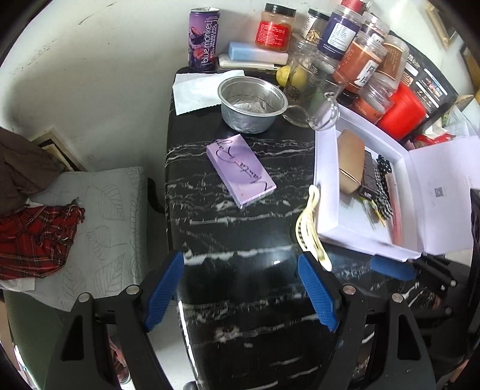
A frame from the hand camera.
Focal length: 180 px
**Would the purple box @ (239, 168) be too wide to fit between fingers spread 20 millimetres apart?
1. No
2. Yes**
2.

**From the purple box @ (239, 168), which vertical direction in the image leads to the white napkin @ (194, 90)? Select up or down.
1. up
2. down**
1.

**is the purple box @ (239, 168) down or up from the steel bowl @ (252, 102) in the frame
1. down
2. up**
1.

